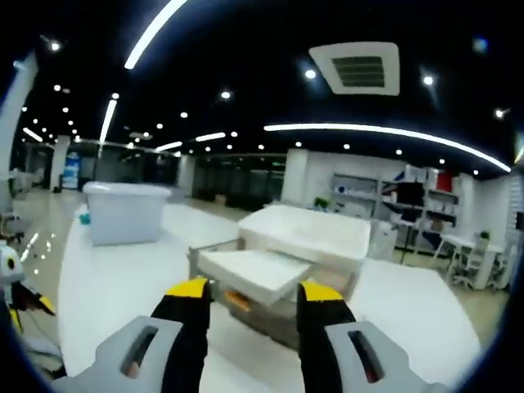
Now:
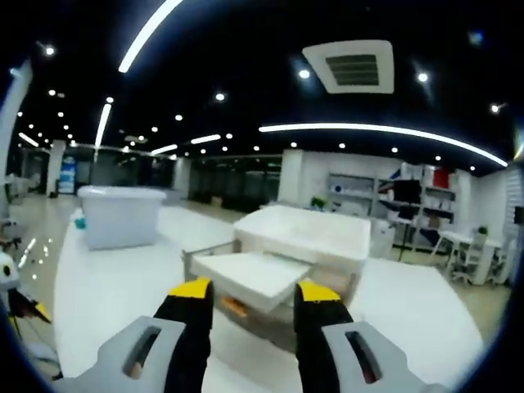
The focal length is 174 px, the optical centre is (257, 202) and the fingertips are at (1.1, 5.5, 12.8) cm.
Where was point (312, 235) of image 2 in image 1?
[314, 235]
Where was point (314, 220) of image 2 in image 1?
[317, 220]
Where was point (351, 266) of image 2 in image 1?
[351, 265]
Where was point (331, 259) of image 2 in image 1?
[332, 258]
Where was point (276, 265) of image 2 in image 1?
[279, 263]
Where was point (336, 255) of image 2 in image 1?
[337, 255]
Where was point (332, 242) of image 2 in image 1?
[334, 243]
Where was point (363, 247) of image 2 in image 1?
[363, 248]
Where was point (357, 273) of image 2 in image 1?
[356, 273]
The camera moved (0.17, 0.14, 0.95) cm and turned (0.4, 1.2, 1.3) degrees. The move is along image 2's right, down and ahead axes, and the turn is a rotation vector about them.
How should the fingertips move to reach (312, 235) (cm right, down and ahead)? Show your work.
In image 1: (314, 235)
Lens distortion: small
Without the rotation = (314, 235) rotated by (-0.4, -1.2, -1.3) degrees = (311, 235)
Disparity in x = 311 - 312 = -1 px, too small to triangulate
Estimated depth: about 25.5 cm
Right of the camera: about 8.5 cm
Down from the camera: about 5.1 cm
From the fingertips = (right, down, depth) - fingertips = (8.5, 5.1, 25.5) - (1.1, 5.5, 12.8) = (7.4, -0.4, 12.7) cm
Would closing now pinch that exact spot? no
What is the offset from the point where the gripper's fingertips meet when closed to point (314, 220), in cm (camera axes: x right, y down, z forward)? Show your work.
In image 1: (317, 220)
Lens distortion: small
Without the rotation = (317, 220) rotated by (-0.4, -1.2, -1.3) degrees = (313, 220)
Disparity in x = 313 - 314 = -1 px, too small to triangulate
Estimated depth: about 31.6 cm
Right of the camera: about 10.9 cm
Down from the camera: about 3.5 cm
From the fingertips = (right, down, depth) - fingertips = (10.9, 3.5, 31.6) - (1.1, 5.5, 12.8) = (9.8, -2.0, 18.8) cm
Would closing now pinch that exact spot? no
